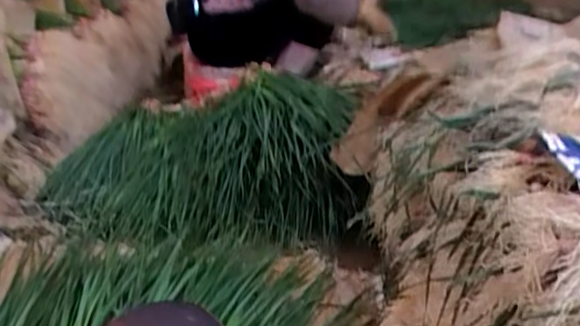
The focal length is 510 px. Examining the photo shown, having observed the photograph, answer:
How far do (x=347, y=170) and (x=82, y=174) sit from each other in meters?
0.666

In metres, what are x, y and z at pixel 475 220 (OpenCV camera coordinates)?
(0.227, 0.070, 0.627)

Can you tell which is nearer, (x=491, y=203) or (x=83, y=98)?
(x=491, y=203)

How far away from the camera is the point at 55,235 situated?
1106 millimetres

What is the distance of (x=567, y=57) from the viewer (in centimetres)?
62.5

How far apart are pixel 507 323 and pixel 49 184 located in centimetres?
113.1

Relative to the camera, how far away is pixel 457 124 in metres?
0.702

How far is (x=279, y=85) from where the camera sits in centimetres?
143.7

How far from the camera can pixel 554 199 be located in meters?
0.496

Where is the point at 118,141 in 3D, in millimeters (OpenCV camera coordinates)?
(-462, -57, 1384)

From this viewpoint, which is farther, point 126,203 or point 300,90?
point 300,90

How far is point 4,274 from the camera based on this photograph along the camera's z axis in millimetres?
978

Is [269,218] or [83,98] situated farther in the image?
[83,98]

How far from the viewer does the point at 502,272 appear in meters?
0.514

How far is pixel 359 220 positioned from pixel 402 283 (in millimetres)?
263

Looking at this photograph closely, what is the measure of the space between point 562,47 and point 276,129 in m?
0.677

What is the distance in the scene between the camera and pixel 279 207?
1229 mm

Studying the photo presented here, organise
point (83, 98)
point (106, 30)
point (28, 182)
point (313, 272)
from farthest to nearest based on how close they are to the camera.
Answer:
point (106, 30), point (83, 98), point (28, 182), point (313, 272)

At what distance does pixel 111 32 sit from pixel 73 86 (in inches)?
13.49

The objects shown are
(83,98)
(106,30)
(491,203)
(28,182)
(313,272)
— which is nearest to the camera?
(491,203)

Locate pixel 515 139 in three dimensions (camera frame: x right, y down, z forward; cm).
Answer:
(27.5, -2.9, 62.5)

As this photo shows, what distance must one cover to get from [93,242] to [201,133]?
0.370 m

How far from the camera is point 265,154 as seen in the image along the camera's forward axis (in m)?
1.185
